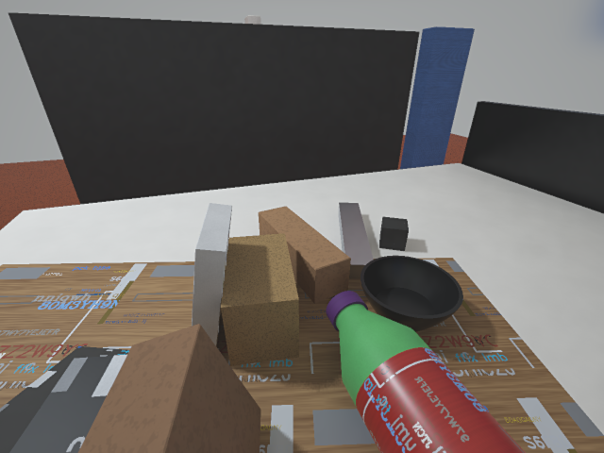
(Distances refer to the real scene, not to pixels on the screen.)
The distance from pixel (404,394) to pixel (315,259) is 143 millimeters.
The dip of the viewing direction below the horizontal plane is 28 degrees.
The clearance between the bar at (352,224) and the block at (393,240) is 17 millimeters.
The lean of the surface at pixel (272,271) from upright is 90 degrees.
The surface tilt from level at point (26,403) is 14 degrees.
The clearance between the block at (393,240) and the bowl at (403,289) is 68 millimeters.
